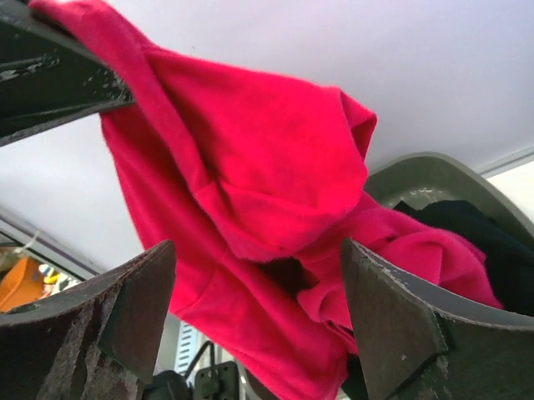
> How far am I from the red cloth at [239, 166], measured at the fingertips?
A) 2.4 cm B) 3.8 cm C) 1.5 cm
B) 3.8 cm
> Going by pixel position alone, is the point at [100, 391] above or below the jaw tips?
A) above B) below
B) below
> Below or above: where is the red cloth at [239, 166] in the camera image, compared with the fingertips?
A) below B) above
B) above
